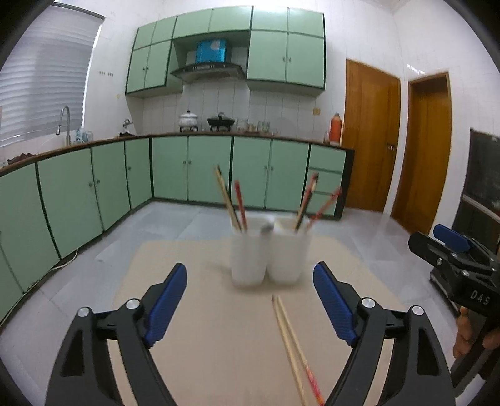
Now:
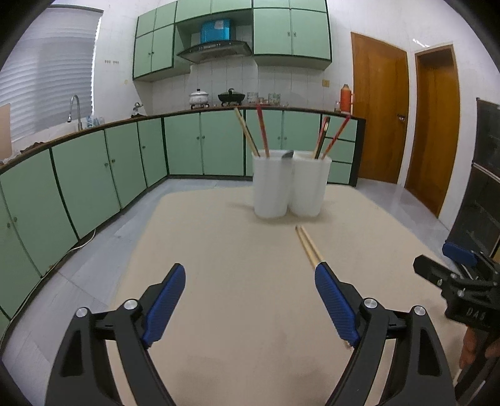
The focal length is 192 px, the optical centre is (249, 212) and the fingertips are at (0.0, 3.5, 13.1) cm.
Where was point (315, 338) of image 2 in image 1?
out of view
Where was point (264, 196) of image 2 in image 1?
[241, 267]
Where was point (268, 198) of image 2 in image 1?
[245, 269]
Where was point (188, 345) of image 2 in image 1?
out of view
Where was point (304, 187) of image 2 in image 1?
[283, 258]
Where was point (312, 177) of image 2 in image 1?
[292, 249]
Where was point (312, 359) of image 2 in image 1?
out of view
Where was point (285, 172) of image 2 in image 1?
[264, 246]
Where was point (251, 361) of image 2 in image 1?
out of view
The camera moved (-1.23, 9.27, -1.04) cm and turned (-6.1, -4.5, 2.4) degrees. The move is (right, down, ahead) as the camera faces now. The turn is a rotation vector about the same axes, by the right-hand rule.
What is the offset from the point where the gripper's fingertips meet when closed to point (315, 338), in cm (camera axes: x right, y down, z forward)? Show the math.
Match in image 1: out of view, so can't triangulate
Estimated depth ≈ 16.5 cm
Right of the camera ≈ 7.1 cm
Down from the camera ≈ 13.5 cm
Offset = (right, down, depth) - fingertips = (7.1, 13.5, 16.5) - (0.0, 3.5, 13.1) = (7.1, 10.0, 3.4) cm
If I closed now, would that point be between the fingertips? no
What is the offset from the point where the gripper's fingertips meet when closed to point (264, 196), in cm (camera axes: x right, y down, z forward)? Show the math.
Match in image 1: (241, 267)
Lens distortion: small
Without the rotation = (241, 267) rotated by (6.1, 4.5, -2.4) degrees = (258, 245)
Disparity in y = 245 - 196 = 49 px
Pixels from centre = 245 - 212 = 33 px
Depth = (focal length · move down - pixels from centre · move ahead) / disparity = (192 · 9.27 - 33 · (-1.04)) / 49 = (1779.84 - (-34.32)) / 49 = 1814.16 / 49 = 37.0 cm
Right of the camera = (x - centre x) · depth / focal length = (264 - 249) · 37.0 / 192 = 2.9 cm
Down from the camera = (y - centre y) · depth / focal length = (196 - 212) · 37.0 / 192 = -3.1 cm
Offset = (right, down, depth) - fingertips = (2.9, -3.1, 37.0) - (0.0, 3.5, 13.1) = (2.9, -6.6, 23.9) cm
If I closed now, would that point be between the fingertips? no
